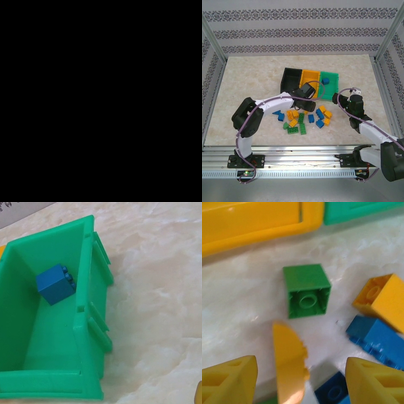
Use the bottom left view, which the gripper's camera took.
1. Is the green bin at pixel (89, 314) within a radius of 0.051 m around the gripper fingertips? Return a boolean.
False
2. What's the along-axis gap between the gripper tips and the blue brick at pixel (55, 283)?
18.6 cm.
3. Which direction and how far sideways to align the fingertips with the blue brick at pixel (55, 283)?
Left 4.2 cm.
